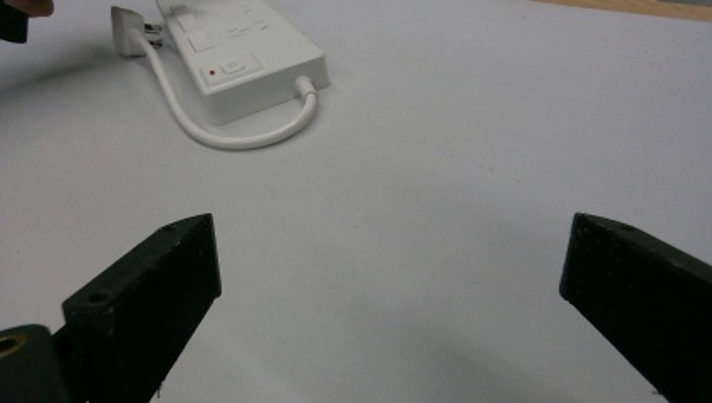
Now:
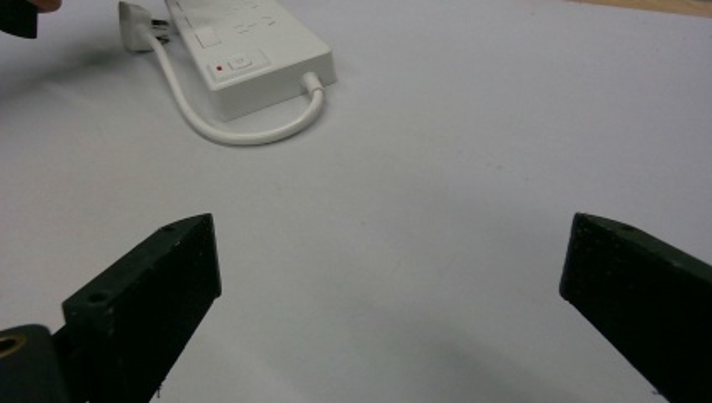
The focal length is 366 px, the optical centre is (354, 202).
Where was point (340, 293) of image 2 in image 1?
[333, 296]
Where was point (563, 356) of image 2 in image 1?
[555, 357]
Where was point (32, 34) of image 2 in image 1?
[23, 39]
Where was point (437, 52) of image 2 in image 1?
[429, 56]
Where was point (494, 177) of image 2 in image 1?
[486, 179]
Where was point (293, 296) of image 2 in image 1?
[286, 299]
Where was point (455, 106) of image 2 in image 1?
[448, 109]
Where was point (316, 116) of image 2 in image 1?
[309, 120]
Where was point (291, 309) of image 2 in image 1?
[284, 313]
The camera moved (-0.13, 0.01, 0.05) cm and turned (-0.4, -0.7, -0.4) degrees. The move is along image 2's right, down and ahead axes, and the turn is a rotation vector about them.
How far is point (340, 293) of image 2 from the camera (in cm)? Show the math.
In image 1: (333, 296)
Lens distortion: small
Corrected for the turn = (333, 296) rotated by (0.4, 0.7, 0.4) degrees = (337, 293)
Shift in x = 337 - 340 = -3 px, too small to triangulate
Depth ~ 15.3 cm
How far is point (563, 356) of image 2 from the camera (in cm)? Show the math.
In image 1: (555, 357)
Lens distortion: small
Corrected for the turn = (555, 357) rotated by (0.4, 0.7, 0.4) degrees = (559, 356)
Shift in x = 559 - 563 = -4 px, too small to triangulate
Depth ~ 12.9 cm
